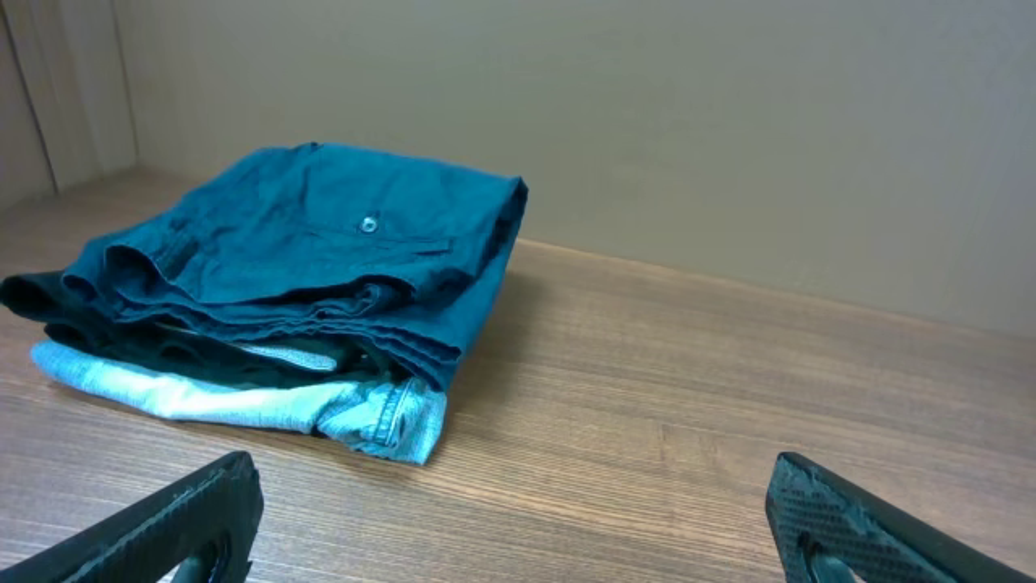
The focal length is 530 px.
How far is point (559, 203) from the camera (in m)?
0.610
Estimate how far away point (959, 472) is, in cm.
38.3
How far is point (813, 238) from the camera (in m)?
0.584
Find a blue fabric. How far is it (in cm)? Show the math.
Location: (379, 415)
Edges: (41, 370), (441, 423)
Size in pixels = √((441 − 41)² + (423 − 370)²) = 403 px
Actual size ≈ 24.0 cm
Distance = focal length × actual size ÷ size in pixels = 530 × 24.0 ÷ 403 = 31.6 cm
